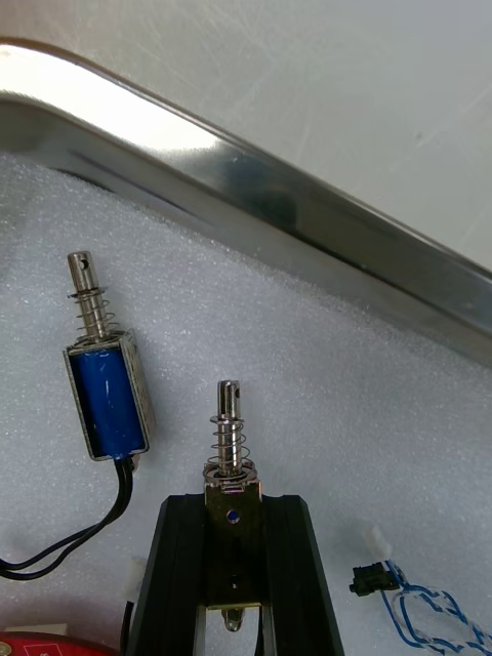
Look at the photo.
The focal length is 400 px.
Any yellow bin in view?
No
Where in the image do you see the metal tray, and how far from the camera (in centimeters)?
(256, 200), 8.1 cm
